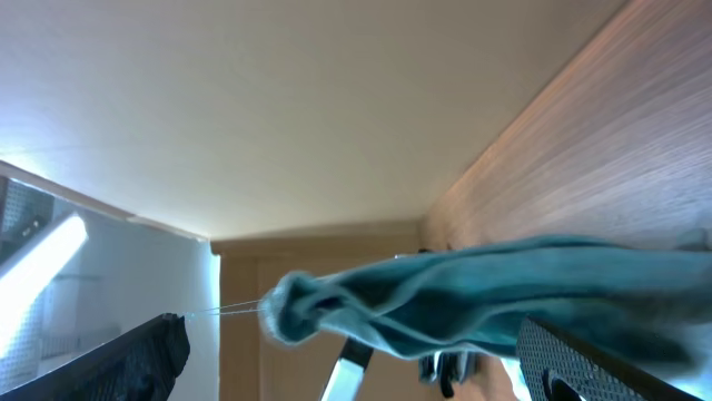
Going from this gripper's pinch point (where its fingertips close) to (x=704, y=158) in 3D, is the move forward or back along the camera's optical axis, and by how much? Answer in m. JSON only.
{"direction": "forward", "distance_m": 0.200}

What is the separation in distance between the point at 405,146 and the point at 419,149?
35mm

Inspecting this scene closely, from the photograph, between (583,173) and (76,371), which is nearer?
(76,371)

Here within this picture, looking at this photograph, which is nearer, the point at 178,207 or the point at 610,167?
the point at 610,167

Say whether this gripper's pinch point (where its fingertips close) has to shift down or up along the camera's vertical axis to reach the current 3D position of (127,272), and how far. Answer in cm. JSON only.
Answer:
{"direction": "down", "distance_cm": 60.3}

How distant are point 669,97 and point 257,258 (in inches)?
48.29

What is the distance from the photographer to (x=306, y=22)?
331mm

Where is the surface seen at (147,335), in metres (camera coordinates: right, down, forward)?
(-0.045, 0.030, 0.078)

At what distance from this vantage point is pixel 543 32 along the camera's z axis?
0.38m

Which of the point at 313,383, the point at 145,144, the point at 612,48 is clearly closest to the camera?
the point at 612,48

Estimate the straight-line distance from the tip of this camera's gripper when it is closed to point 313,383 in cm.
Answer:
133.6

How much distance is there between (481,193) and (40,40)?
701mm

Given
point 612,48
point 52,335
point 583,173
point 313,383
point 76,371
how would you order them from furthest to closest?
point 52,335 → point 313,383 → point 583,173 → point 612,48 → point 76,371

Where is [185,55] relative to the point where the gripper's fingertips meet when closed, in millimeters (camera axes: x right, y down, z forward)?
(-167, -179, 264)

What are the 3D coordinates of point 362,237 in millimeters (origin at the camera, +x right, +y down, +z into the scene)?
(34, 139, 1306)

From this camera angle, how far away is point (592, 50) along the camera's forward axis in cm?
40.3

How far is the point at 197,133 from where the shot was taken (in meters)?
0.52

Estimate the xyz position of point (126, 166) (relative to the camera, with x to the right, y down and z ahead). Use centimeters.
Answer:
(-38.1, -5.5, 60.3)

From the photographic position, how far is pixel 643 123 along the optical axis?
1.141 ft

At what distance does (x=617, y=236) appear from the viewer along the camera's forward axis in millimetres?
392

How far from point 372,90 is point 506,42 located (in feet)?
0.53

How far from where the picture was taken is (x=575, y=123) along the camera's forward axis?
17.36 inches

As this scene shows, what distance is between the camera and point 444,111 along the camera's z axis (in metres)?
0.54

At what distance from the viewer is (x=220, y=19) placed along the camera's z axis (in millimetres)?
317

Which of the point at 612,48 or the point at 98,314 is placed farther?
the point at 98,314

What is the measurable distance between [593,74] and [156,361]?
487 mm

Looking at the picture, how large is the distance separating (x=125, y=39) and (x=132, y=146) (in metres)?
0.24
